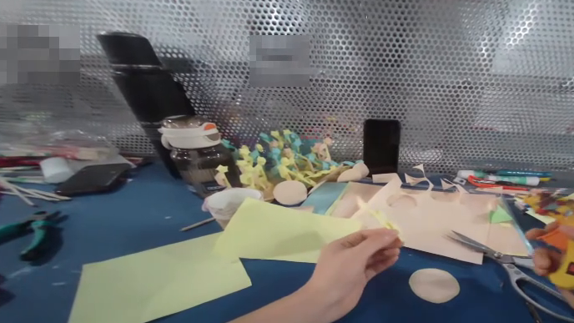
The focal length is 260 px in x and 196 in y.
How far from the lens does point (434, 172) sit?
0.549 meters

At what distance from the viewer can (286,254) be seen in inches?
13.76

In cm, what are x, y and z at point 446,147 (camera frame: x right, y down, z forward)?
(35.4, -5.6, 54.8)

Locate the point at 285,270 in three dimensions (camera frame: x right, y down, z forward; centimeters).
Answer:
(-0.6, 18.3, 33.3)

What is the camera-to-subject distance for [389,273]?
10.42 inches

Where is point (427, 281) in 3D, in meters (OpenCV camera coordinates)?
(0.149, 0.176, 0.239)

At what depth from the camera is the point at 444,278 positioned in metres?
0.238

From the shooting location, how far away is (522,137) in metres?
0.511

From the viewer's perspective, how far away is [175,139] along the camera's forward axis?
0.519 meters

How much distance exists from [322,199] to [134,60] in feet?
1.341

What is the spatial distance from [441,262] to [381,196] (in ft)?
0.678

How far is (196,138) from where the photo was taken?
512 mm

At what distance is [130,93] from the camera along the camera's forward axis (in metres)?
0.601

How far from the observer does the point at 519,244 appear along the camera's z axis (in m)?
0.265
